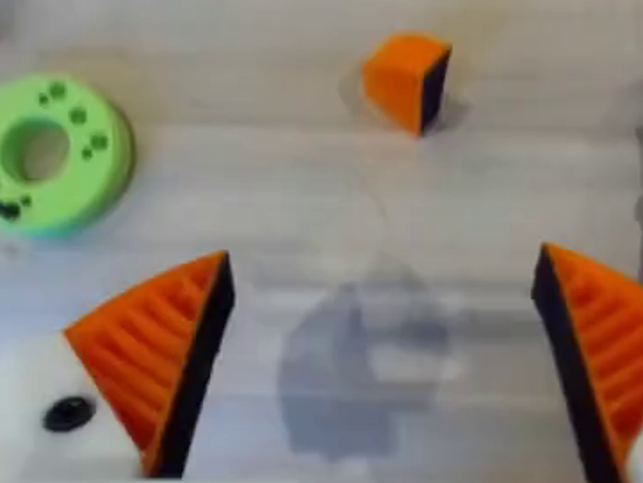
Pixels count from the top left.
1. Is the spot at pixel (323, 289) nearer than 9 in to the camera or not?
No
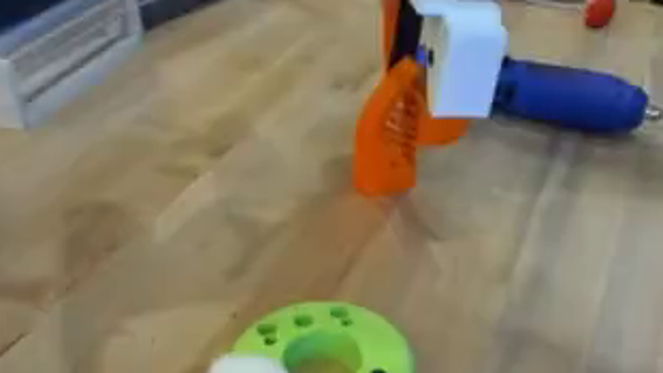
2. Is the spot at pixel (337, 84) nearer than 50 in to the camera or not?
Yes
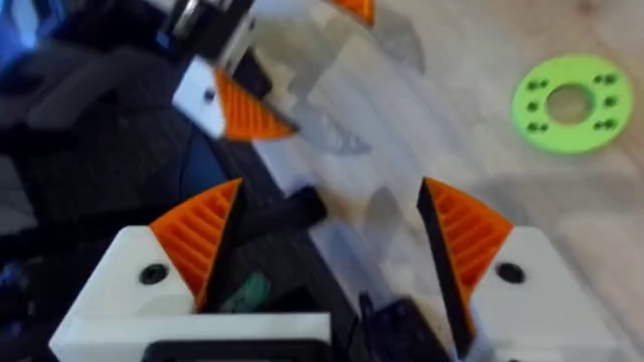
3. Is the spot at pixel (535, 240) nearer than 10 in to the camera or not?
Yes
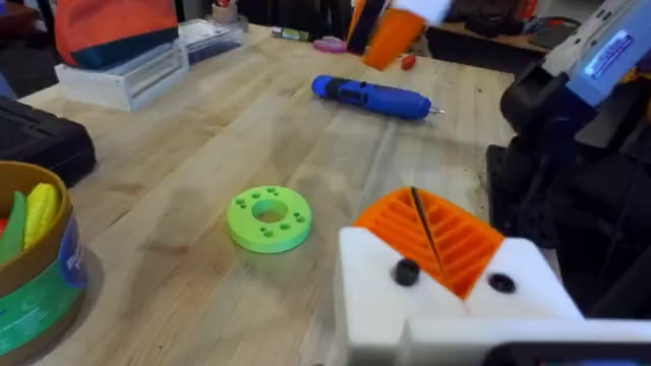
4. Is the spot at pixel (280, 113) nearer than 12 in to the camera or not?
No
